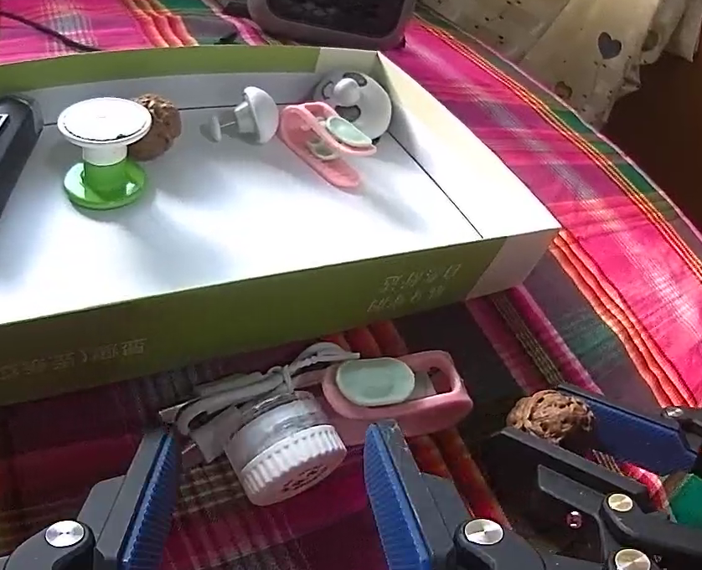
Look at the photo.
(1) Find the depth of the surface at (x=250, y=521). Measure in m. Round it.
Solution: 0.12 m.
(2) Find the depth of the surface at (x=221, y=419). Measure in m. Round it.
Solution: 0.13 m.
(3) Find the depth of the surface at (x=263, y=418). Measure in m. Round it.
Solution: 0.12 m.
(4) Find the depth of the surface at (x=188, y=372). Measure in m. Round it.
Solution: 0.14 m.
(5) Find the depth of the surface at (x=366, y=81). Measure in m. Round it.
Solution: 0.25 m.
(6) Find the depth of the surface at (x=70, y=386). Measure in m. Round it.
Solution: 0.12 m.
